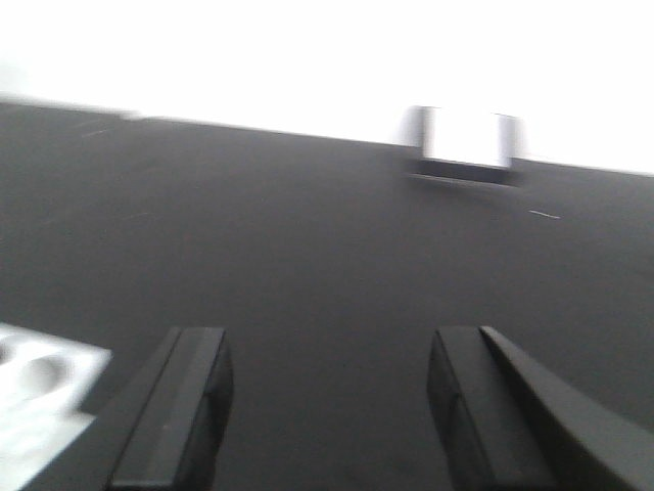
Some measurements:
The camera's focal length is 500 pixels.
What is the true 3D distance from the spot at (390, 384) to the spot at (333, 140)?
460 mm
How far is the spot at (310, 134) from the spot at (605, 120)?
434 mm
From the spot at (282, 18), how far is the spot at (139, 235)?
373 mm
I want the one farther from the camera, the spot at (139, 235) or the spot at (605, 120).
the spot at (605, 120)
